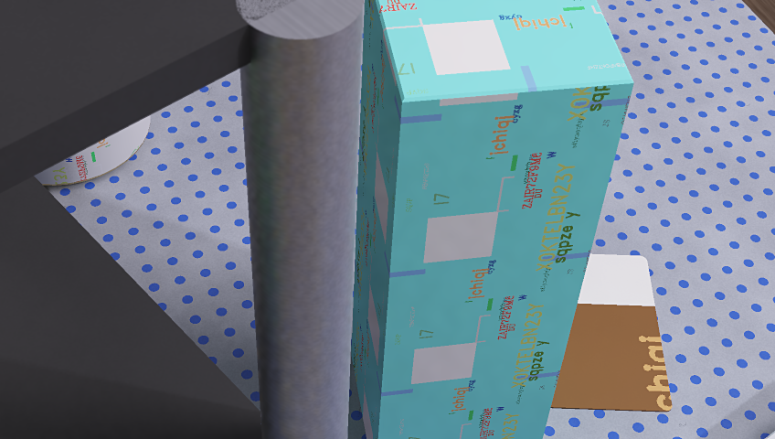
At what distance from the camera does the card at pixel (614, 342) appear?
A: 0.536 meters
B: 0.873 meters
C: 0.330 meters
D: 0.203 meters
A
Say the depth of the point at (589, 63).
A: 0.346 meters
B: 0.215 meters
A
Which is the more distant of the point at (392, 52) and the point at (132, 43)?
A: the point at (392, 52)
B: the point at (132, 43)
A
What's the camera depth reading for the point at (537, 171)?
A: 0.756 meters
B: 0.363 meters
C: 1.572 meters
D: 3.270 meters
B
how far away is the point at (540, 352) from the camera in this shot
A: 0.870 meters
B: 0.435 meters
B
